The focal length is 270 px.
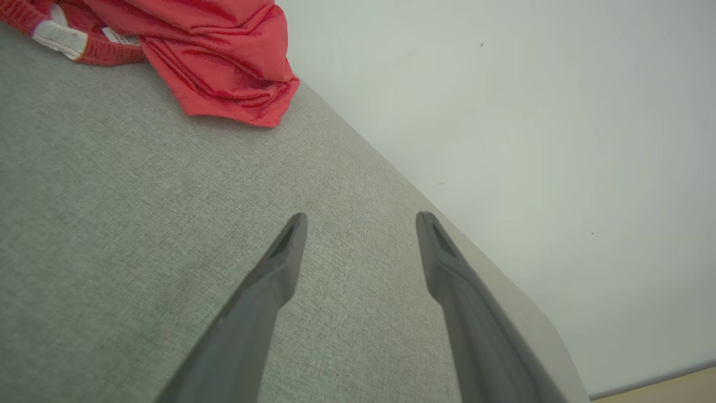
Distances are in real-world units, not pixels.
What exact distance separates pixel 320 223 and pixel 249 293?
0.555 ft

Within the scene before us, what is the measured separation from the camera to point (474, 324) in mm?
66

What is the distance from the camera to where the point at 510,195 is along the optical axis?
0.664 metres

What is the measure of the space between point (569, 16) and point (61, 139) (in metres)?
0.708

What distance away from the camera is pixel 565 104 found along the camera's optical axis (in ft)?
1.787

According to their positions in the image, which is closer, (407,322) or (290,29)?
(407,322)

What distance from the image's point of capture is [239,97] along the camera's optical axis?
24.3 cm

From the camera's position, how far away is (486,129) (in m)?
0.592

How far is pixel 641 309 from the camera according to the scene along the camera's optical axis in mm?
799

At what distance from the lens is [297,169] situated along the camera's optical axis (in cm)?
26.0

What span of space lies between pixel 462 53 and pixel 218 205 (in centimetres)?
54.3

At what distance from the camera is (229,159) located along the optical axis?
0.695ft

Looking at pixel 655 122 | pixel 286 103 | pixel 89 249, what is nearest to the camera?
pixel 89 249

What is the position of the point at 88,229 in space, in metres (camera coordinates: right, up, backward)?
(-0.137, -0.008, -0.133)

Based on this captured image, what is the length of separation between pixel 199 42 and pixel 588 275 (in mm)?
1007

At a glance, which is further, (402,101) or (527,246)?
(527,246)

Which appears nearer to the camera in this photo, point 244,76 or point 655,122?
point 244,76

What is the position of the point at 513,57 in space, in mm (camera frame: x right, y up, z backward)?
(299, 301, -514)

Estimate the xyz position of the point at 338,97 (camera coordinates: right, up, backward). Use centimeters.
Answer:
(-4.4, 25.5, -59.5)

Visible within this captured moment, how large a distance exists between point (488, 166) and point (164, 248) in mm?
650

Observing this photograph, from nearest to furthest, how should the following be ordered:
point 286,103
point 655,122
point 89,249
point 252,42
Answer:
point 89,249 < point 252,42 < point 286,103 < point 655,122

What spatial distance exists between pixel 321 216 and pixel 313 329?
98 millimetres

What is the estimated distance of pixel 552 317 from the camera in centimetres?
86.0
